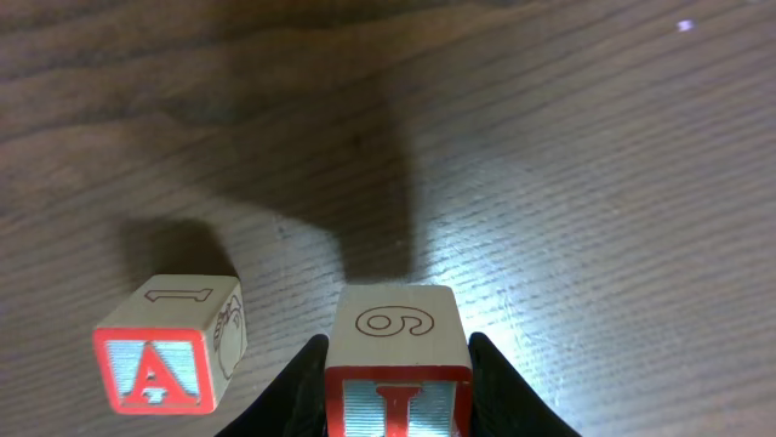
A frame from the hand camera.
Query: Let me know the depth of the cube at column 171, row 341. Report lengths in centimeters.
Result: ~10.5 centimeters
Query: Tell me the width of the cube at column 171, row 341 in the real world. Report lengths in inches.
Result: ~1.7 inches
